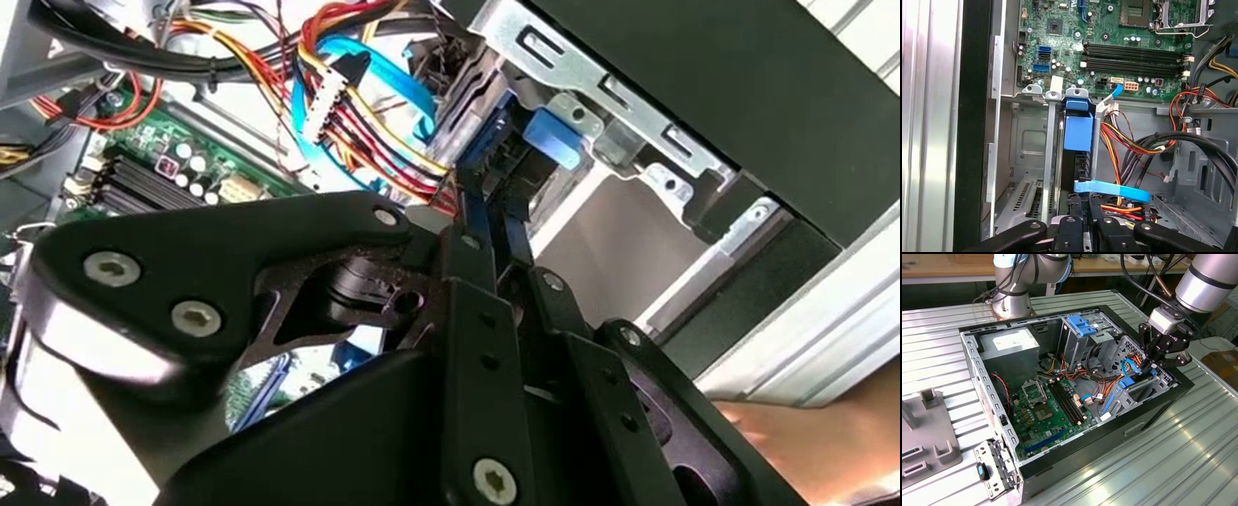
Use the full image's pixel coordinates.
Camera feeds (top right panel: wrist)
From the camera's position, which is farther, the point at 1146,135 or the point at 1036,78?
the point at 1146,135

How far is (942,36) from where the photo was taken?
0.31 m

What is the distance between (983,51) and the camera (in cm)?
14.7

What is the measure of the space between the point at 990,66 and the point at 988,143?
0.06 m

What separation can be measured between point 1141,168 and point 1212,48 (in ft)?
0.68

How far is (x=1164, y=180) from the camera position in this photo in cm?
33.0

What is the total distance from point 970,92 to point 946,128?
0.688ft

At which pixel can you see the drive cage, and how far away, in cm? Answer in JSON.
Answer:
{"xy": [1036, 135], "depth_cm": 32.4}

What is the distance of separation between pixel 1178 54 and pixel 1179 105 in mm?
74

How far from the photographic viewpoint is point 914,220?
0.32 m

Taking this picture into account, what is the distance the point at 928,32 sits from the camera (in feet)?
1.02

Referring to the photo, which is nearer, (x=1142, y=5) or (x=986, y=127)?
(x=986, y=127)

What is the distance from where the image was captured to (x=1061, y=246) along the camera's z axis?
0.289 ft

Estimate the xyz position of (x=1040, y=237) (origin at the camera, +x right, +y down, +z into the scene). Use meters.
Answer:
(-0.014, 0.053, 0.102)

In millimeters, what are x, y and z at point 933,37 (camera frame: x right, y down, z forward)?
(-199, -129, 313)

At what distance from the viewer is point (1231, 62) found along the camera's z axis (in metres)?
0.33

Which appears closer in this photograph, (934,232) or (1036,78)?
(1036,78)

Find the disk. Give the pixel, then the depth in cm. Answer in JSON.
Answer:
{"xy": [1078, 136], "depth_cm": 17.0}

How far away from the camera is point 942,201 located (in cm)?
32.5
